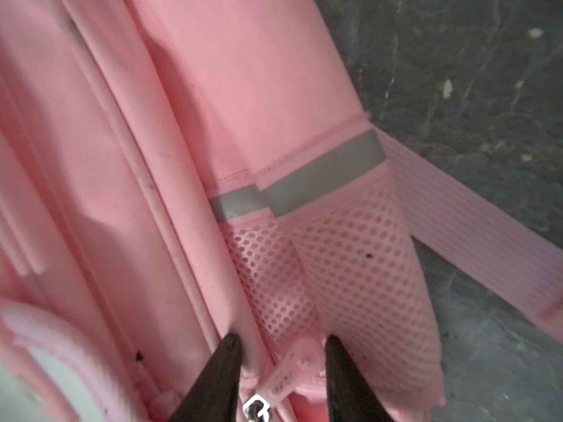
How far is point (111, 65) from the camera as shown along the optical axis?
72 millimetres

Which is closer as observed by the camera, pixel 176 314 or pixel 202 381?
pixel 202 381

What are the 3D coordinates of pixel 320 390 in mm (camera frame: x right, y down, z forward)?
(16, 67, 95)

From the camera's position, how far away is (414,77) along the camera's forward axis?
0.086m

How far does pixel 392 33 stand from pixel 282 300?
0.100m

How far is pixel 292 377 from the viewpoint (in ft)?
0.284

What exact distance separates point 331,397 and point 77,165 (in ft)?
0.363

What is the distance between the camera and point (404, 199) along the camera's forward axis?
0.313 ft

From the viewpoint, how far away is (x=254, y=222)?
0.084 m

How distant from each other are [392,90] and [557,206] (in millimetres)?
70

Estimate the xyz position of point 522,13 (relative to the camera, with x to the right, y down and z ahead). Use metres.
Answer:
(0.077, -0.059, 0.075)

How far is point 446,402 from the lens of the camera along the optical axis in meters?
0.113

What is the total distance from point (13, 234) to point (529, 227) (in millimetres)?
176

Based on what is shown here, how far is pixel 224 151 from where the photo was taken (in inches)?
3.20

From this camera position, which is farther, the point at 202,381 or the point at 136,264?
the point at 136,264

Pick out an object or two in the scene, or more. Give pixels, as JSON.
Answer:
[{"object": "mesh side pocket", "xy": [343, 274]}]

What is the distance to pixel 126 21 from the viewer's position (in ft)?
0.242
